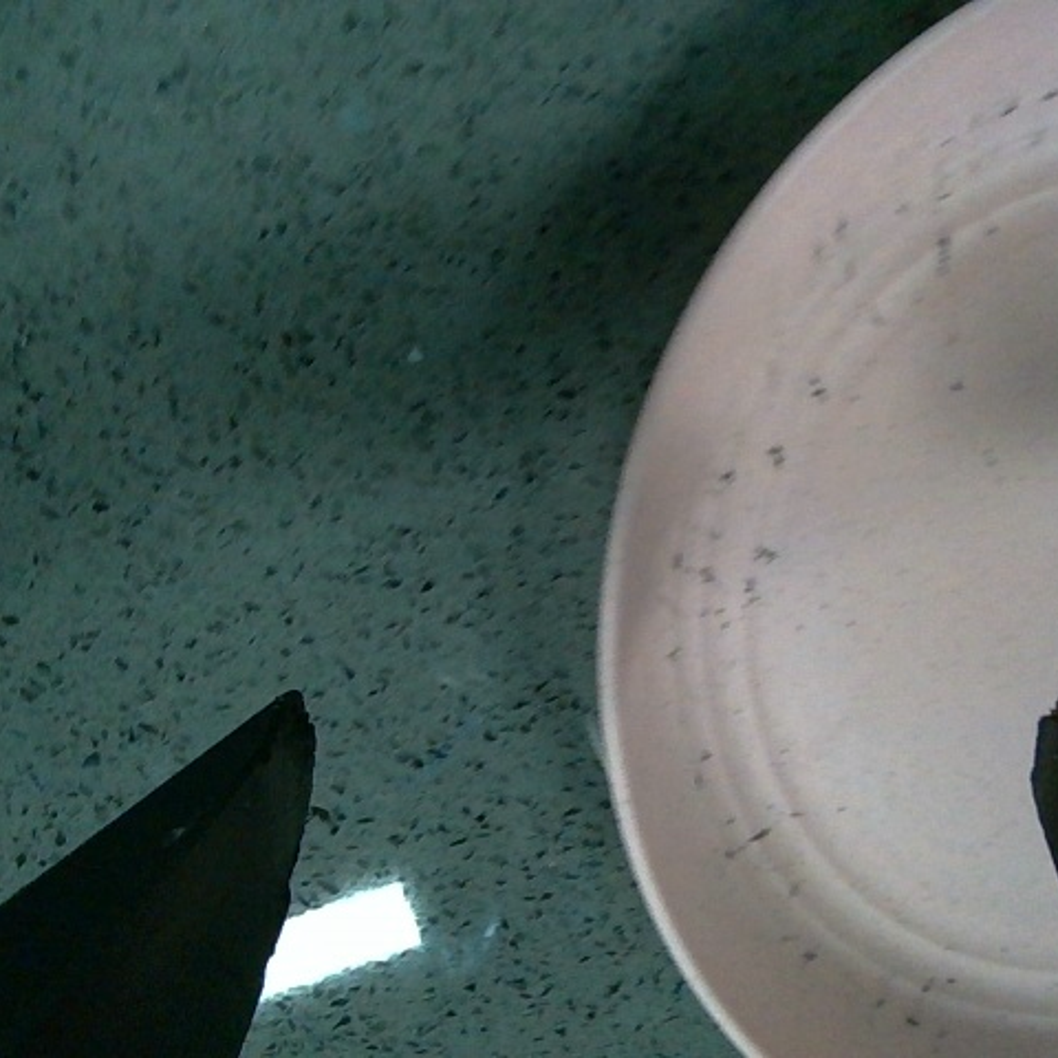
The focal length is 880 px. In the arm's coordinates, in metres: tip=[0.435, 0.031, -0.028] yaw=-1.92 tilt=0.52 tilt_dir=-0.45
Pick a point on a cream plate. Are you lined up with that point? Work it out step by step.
Cream plate: pixel (964, 468)
Going straight down, the gripper lands at: (636, 678)
Error right in the picture ≈ 0.064 m
Error up in the picture ≈ 0.036 m
Picture right, in the arm's axes = (cos(yaw), sin(yaw)) = (cos(-1.92), sin(-1.92)) = (-0.342, -0.940)
Picture up, in the arm's axes = (-sin(yaw), cos(yaw)) = (0.940, -0.342)
Move = error right × picture right + error up × picture up = 0.064 × (-0.342, -0.940) + 0.036 × (0.940, -0.342) = (0.012, -0.072) m
Goal = tip + move = (0.435, 0.031) + (0.012, -0.072) = (0.447, -0.041) m
Distance to move = √(0.012² + (-0.072)²) = 0.073 m
Lined up (within 0.02 m)? 0.073 ≥ 0.02, so no
